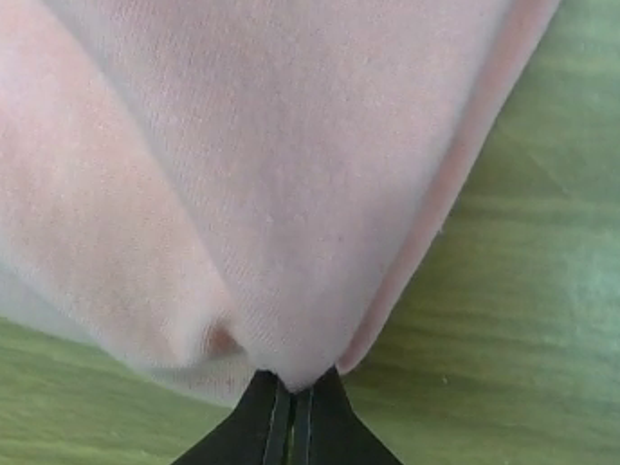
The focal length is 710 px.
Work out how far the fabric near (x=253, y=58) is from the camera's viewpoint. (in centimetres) 13.6 cm
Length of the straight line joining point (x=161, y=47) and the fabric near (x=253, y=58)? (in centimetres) 1.7 cm
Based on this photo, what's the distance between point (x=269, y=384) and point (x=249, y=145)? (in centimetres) 4.7 cm
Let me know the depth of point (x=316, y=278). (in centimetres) 14.1 cm
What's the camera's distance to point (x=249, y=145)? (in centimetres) 13.9 cm
